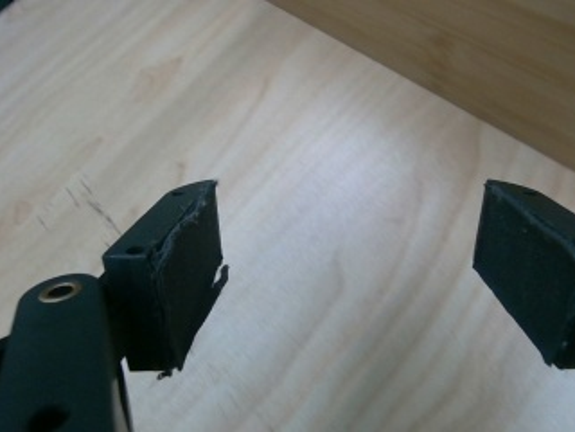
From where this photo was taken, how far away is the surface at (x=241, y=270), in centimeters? 17
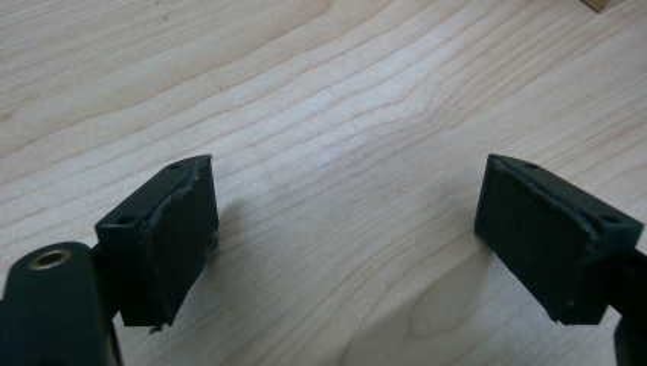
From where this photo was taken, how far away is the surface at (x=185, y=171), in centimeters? 8
